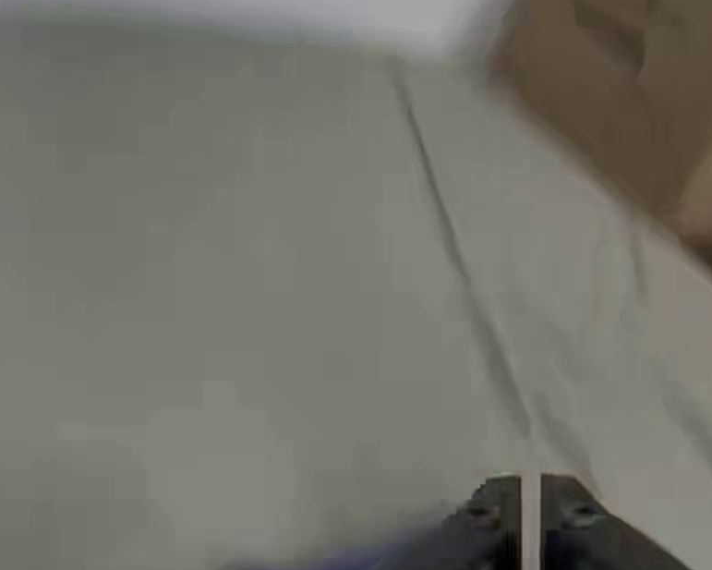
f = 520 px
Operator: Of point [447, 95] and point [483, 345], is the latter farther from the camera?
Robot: No.
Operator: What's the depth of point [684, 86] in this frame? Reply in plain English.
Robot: The z-distance from the camera to point [684, 86] is 0.645 m.
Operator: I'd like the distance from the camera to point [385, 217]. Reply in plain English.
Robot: Relative to the camera, point [385, 217] sits at a depth of 0.566 m.
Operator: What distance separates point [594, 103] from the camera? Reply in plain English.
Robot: The camera is separated from point [594, 103] by 0.828 m.
